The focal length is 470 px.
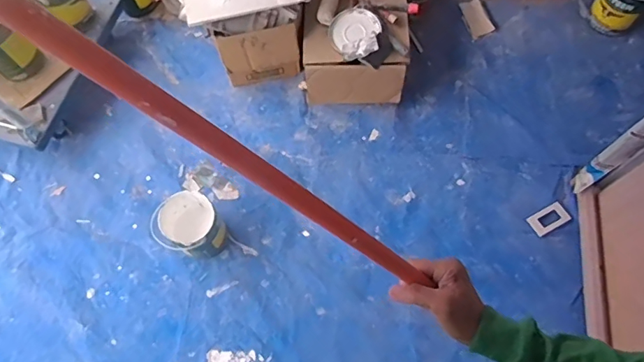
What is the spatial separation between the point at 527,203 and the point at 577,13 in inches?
34.56

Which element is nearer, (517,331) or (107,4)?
(517,331)

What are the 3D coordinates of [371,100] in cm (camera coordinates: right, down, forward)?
(18.5, -29.9, 176.5)

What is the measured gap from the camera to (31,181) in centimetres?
168.1

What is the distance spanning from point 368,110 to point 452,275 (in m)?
1.31

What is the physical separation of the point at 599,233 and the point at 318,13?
1.17 m

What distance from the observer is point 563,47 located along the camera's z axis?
1.87 metres

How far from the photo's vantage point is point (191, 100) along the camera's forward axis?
72.75 inches

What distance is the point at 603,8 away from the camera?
74.00 inches

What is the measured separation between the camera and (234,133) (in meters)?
1.76

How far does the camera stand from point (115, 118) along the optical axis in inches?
70.76

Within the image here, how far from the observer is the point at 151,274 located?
1547 millimetres

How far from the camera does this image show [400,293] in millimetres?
506

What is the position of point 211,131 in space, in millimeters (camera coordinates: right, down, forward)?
(-80, -36, 337)

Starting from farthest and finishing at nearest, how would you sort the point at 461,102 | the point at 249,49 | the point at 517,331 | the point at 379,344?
the point at 461,102
the point at 249,49
the point at 379,344
the point at 517,331

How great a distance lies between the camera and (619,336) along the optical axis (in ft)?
4.14

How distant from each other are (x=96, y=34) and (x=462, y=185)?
1467mm

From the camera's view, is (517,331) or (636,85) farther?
(636,85)

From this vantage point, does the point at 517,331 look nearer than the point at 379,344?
Yes

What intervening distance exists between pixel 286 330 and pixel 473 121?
1.01 meters

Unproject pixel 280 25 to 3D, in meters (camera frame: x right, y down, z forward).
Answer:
(-0.145, -0.533, 1.609)

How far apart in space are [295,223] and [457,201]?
566 millimetres

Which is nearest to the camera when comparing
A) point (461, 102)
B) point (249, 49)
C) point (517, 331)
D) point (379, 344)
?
point (517, 331)
